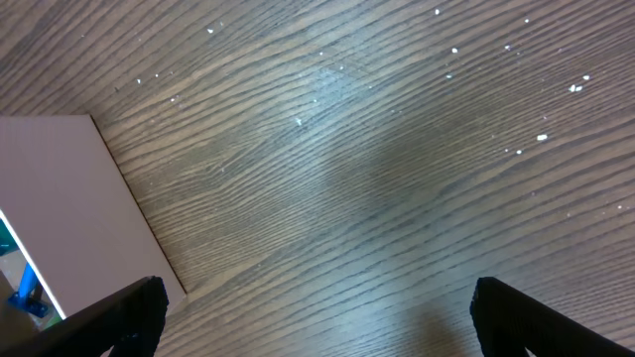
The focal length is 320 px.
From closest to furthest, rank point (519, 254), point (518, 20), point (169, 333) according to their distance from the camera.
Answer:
1. point (518, 20)
2. point (519, 254)
3. point (169, 333)

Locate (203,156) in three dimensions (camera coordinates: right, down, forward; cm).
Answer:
(-9.4, -1.8, 27.3)

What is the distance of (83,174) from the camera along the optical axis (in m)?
0.252

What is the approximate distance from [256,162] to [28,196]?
0.501 ft

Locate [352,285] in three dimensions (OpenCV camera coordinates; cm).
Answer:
(3.3, 9.3, 27.6)

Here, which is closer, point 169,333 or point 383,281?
point 383,281

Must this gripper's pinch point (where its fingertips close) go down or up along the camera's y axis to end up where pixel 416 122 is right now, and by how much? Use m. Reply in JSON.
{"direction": "up", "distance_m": 0.076}

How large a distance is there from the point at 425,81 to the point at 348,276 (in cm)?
16.8

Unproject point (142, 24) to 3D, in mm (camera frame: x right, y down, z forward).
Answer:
(-139, -124, 258)

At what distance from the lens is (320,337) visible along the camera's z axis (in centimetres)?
29.1

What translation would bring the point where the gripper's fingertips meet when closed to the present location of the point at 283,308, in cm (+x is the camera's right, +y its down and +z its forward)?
(-2.8, 8.5, 19.7)

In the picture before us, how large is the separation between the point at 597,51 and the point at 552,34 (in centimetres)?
3.1

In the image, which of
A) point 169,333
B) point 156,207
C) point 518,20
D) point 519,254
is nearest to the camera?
point 518,20

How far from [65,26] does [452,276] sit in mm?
383

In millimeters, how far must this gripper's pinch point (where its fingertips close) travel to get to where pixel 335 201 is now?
170

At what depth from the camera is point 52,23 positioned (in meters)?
0.270

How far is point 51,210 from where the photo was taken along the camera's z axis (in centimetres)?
21.7

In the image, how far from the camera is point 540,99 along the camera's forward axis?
225 millimetres

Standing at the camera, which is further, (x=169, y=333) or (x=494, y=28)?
(x=169, y=333)

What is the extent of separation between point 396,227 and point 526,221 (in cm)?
9.7

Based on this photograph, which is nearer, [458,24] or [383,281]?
[458,24]

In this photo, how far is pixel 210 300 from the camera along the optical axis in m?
0.302

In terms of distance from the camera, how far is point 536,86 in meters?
0.224

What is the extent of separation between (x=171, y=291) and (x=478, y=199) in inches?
10.70

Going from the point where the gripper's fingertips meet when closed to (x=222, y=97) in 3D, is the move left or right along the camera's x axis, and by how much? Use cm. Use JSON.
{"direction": "left", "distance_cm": 7.4}

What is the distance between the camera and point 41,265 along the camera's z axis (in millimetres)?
199

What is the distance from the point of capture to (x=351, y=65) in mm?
240
